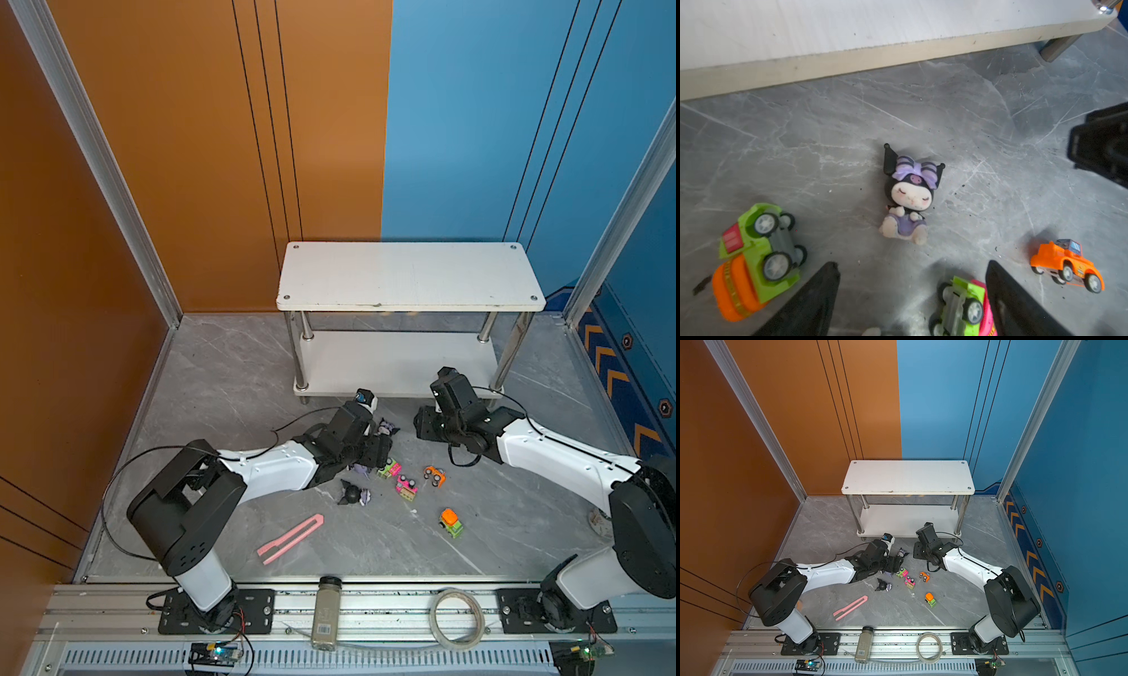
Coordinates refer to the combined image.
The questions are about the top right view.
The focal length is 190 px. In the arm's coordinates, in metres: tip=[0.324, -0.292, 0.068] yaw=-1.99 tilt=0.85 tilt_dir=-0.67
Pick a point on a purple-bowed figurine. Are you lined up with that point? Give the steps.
Purple-bowed figurine: at (910, 195)
Spot straight below the gripper: (891, 261)
Error right in the image ≈ 0.005 m
Error up in the image ≈ 0.041 m
Image right, in the arm's axes = (cos(yaw), sin(yaw)) = (cos(-1.99), sin(-1.99)) = (-0.407, -0.913)
Image up, in the arm's axes = (-sin(yaw), cos(yaw)) = (0.913, -0.407)
Move = error right * image right + error up * image up = 0.005 * (-0.407, -0.913) + 0.041 * (0.913, -0.407) = (0.035, -0.021) m
Goal = tip + move = (0.324, -0.292) + (0.035, -0.021) = (0.359, -0.313) m
Distance to move = sqrt(0.035^2 + (-0.021)^2) = 0.041 m
Lined up (within 0.02 m)? 0.041 >= 0.02, so no
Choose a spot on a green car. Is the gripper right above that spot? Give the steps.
Green car: at (757, 256)
Spot straight below the gripper: (891, 261)
Error right in the image ≈ -0.076 m
Error up in the image ≈ 0.008 m
Image right, in the arm's axes = (cos(yaw), sin(yaw)) = (cos(-1.99), sin(-1.99)) = (-0.407, -0.913)
Image up, in the arm's axes = (-sin(yaw), cos(yaw)) = (0.913, -0.407)
Move = error right * image right + error up * image up = -0.076 * (-0.407, -0.913) + 0.008 * (0.913, -0.407) = (0.038, 0.066) m
Goal = tip + move = (0.324, -0.292) + (0.038, 0.066) = (0.362, -0.226) m
Distance to move = sqrt(0.038^2 + 0.066^2) = 0.076 m
Lined up (within 0.02 m)? 0.076 >= 0.02, so no
